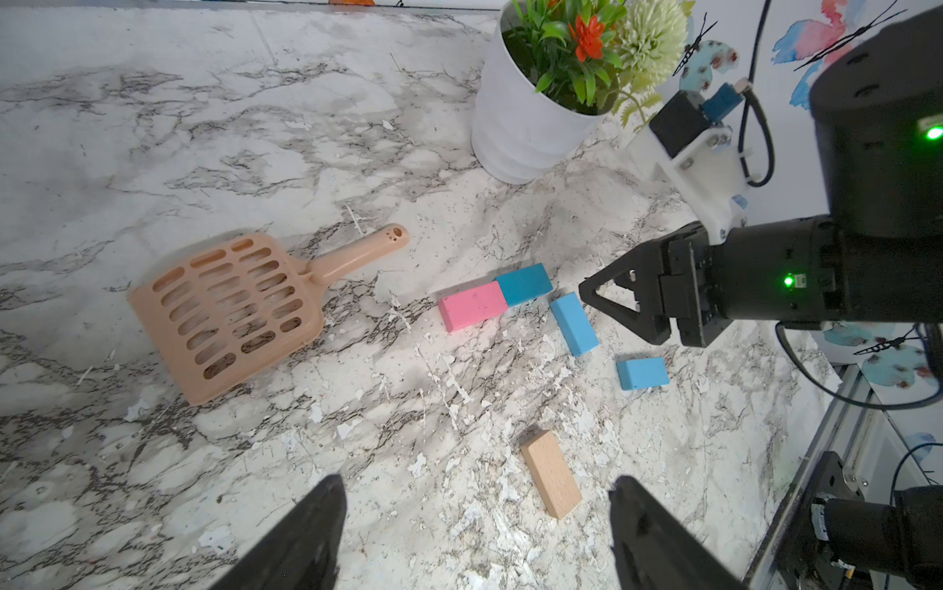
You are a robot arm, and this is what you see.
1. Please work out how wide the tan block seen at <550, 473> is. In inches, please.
1.3 in
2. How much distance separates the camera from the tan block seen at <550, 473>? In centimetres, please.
I'd say 27.9 cm.
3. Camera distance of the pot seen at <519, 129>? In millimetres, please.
That's 303 mm.
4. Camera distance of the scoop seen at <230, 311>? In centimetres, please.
It's 22.2 cm away.
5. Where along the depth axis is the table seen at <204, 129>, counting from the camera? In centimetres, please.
Its depth is about 27.5 cm.
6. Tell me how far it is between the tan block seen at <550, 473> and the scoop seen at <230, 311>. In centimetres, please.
Roughly 26.9 cm in a straight line.
